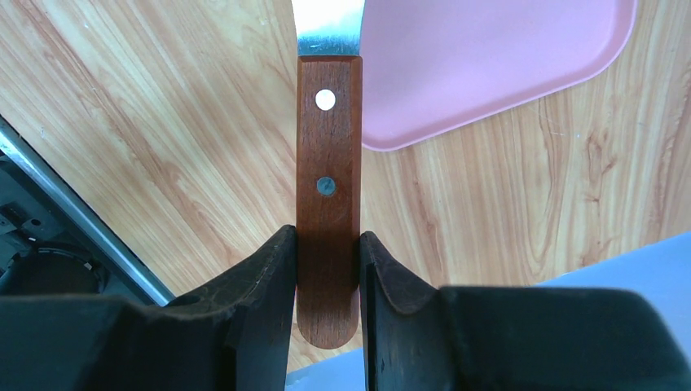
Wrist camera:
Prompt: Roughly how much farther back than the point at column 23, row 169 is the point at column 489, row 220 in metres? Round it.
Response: about 0.09 meters

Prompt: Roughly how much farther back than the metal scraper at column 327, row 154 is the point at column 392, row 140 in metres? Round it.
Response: about 0.16 meters

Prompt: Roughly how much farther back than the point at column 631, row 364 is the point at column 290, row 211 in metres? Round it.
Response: about 0.28 meters

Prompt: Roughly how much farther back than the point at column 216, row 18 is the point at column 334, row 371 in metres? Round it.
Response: about 0.23 meters

